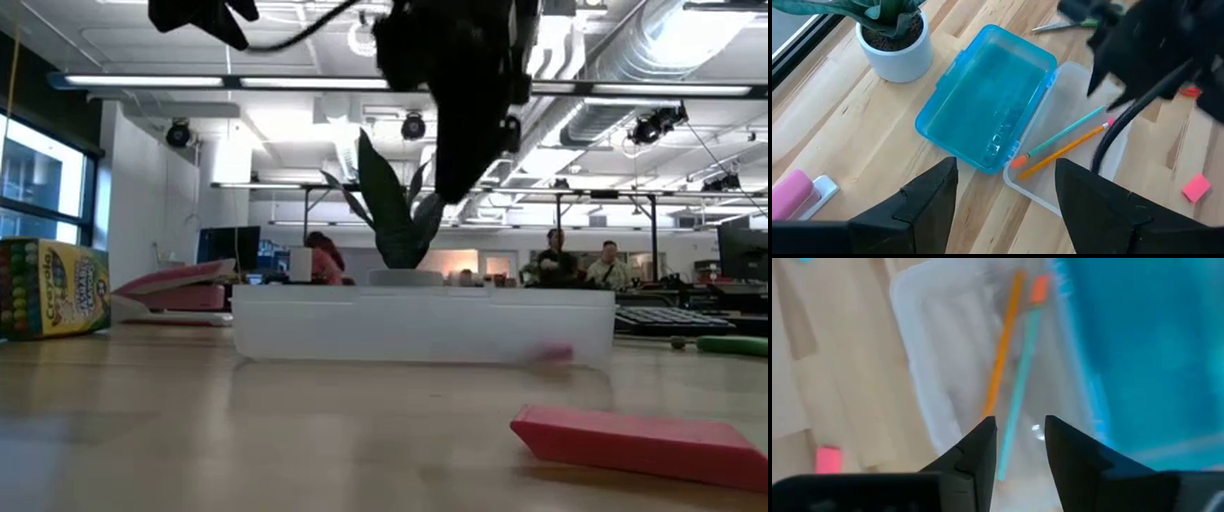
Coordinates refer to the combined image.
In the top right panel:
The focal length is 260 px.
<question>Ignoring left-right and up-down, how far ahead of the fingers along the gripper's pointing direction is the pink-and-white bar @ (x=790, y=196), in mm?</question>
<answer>around 130 millimeters</answer>
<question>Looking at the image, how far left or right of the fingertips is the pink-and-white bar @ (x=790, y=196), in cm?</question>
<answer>21.4 centimeters to the left</answer>
